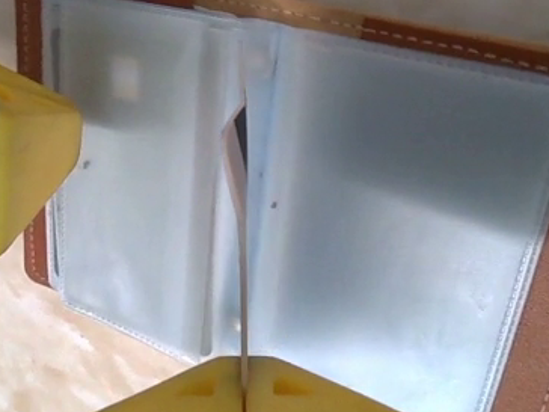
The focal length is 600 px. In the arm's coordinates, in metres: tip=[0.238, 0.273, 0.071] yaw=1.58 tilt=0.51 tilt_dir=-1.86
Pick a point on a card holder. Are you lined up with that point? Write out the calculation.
Card holder: at (445, 187)
Going straight down, the gripper lands at: (350, 257)
Offset right in the picture ≈ 0.019 m
Offset up in the picture ≈ 0.019 m
Picture right, in the arm's axes = (cos(yaw), sin(yaw)) = (cos(1.58), sin(1.58)) = (-0.009, 1.000)
Picture up, in the arm's axes = (-sin(yaw), cos(yaw)) = (-1.000, -0.009)
Move = offset right × picture right + offset up × picture up = 0.019 × (-0.009, 1.000) + 0.019 × (-1.000, -0.009) = (-0.019, 0.019) m
Goal = tip + move = (0.238, 0.273) + (-0.019, 0.019) = (0.219, 0.292) m
Length of the move = √((-0.019)² + 0.019²) = 0.027 m
Lined up (within 0.02 m)? 0.027 ≥ 0.02, so no
